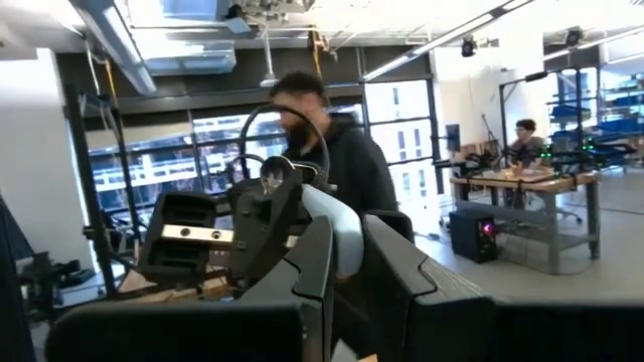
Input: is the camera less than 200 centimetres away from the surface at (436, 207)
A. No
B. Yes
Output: A. No
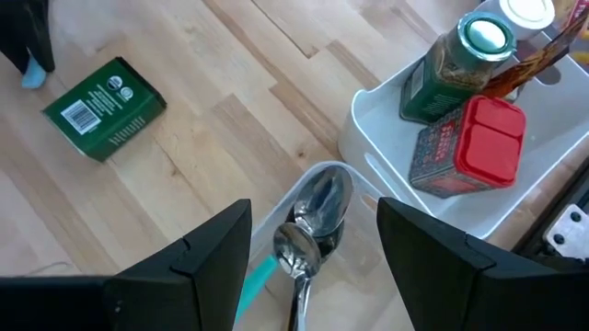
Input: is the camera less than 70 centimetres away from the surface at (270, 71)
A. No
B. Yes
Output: B. Yes
